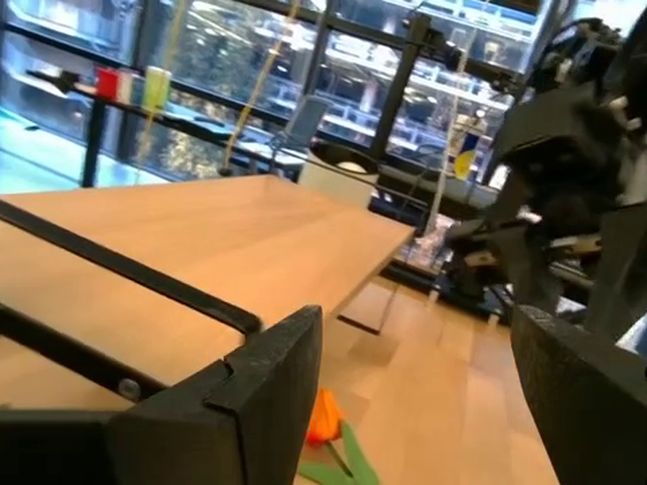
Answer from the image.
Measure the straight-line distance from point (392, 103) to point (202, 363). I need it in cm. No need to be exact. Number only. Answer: 110
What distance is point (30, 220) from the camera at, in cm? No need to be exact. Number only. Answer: 16
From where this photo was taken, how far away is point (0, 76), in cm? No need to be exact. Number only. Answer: 377
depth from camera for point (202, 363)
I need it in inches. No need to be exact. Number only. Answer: 6
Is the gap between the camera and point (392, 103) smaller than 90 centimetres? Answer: Nope
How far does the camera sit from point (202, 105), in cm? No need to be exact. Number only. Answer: 352
